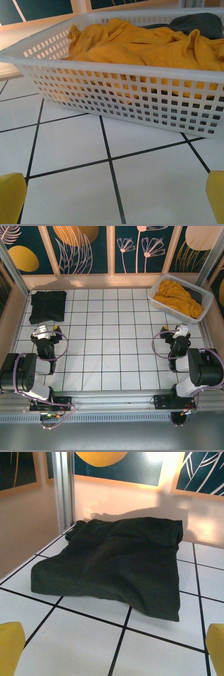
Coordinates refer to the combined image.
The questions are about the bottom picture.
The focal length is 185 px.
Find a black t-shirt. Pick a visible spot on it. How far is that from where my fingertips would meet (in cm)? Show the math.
Where the fingertips would meet: at (115, 632), depth ≈ 9.4 cm
Black t-shirt: at (113, 564), depth ≈ 26.3 cm
Ahead = object depth - fingertip depth = 26.3 - 9.4 = 16.9 cm
Right of the fingertips ≈ 0.0 cm
Down from the fingertips ≈ -3.5 cm
Distance = √(ahead² + right² + down²) = √(16.9² + 0.0² + (-3.5)²) = 17.3 cm
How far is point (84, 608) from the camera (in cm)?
25.4
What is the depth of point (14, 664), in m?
0.09
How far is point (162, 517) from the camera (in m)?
0.46
